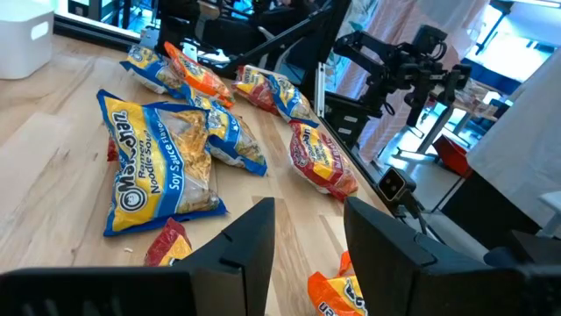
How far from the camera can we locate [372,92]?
36.15 inches

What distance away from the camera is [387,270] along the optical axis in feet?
0.233

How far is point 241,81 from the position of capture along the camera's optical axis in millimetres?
643

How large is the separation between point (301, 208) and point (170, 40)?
20.04 inches

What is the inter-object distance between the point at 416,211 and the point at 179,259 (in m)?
0.368

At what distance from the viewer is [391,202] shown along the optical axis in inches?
18.10

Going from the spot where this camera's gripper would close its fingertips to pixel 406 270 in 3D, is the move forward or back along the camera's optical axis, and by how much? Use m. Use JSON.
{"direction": "back", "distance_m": 0.047}

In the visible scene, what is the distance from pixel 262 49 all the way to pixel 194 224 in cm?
56.2

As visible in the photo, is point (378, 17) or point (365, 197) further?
point (378, 17)

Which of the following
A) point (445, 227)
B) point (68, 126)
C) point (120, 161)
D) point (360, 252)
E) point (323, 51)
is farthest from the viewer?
point (445, 227)

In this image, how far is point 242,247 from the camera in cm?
6.6

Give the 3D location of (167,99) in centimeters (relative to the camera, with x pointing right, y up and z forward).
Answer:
(-20.7, 10.9, 50.5)

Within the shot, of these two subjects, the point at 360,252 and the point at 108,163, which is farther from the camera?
the point at 108,163

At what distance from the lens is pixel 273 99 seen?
625 mm

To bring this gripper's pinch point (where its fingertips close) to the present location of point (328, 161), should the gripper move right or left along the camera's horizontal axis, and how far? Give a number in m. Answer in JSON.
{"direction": "right", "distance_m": 0.055}

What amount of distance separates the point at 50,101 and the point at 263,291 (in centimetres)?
44.7

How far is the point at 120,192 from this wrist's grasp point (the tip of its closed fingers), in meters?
0.206

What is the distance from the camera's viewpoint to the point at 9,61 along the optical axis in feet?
1.233

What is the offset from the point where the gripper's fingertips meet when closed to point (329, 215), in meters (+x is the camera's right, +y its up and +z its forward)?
(0.052, -0.056, 0.277)

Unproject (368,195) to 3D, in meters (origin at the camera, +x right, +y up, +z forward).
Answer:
(0.141, -0.058, 0.472)

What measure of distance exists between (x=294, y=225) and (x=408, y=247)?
284 mm

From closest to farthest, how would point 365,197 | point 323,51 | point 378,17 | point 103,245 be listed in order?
point 103,245 → point 365,197 → point 323,51 → point 378,17

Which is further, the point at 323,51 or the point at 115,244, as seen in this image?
the point at 323,51

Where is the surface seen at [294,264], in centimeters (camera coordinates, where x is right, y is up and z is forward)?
(1.1, -10.7, 29.2)

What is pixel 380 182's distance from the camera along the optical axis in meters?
0.486

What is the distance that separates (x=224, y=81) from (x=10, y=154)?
481 mm

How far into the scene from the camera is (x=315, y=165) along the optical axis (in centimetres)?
39.2
